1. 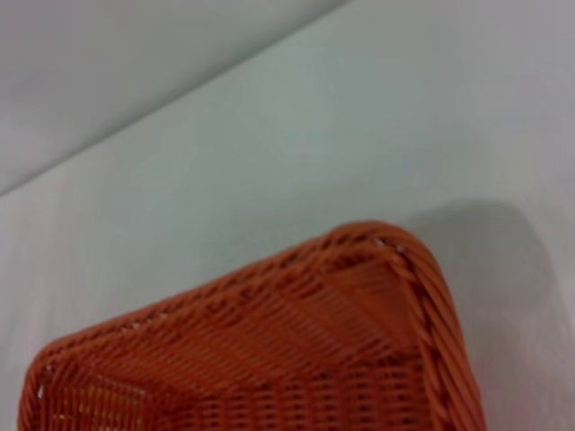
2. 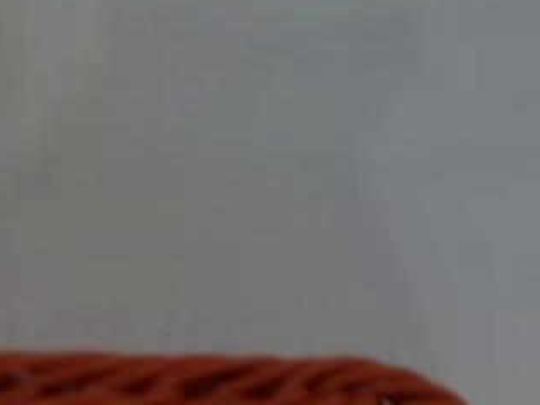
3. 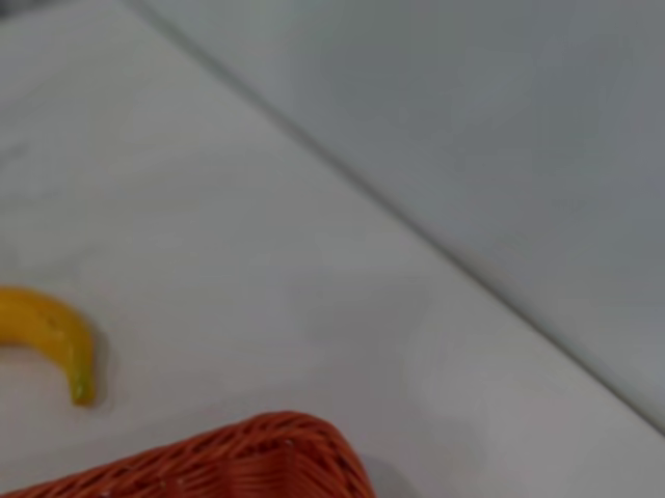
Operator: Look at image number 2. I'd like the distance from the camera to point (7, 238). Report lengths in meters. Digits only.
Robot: 0.283
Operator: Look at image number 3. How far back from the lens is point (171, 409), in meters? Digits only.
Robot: 0.378
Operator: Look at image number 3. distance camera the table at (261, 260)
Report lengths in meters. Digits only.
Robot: 0.450
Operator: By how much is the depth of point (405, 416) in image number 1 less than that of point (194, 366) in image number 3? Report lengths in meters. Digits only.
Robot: 0.130
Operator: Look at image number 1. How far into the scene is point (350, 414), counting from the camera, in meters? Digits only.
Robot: 0.283
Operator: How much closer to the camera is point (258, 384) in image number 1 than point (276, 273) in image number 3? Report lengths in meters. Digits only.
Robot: 0.118
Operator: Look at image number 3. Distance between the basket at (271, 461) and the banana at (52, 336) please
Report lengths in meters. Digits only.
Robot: 0.160
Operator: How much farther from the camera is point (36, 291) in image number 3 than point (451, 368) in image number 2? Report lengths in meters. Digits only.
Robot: 0.128
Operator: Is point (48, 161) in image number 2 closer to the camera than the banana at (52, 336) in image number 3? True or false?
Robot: True.
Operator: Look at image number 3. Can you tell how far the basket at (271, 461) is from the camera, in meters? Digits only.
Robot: 0.312
